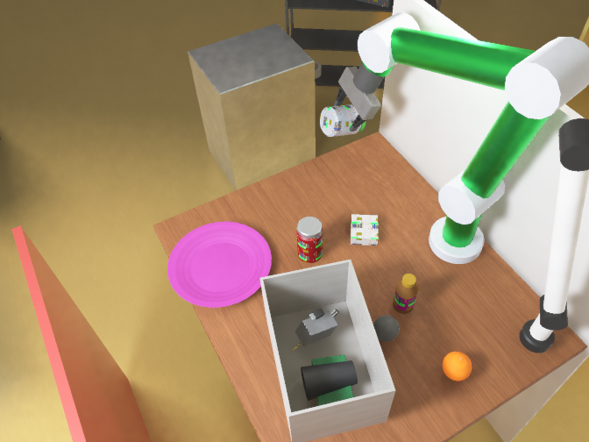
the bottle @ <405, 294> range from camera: 120.2cm
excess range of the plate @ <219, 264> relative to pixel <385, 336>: 18.5cm
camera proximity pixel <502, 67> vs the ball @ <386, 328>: pixel <502, 67>
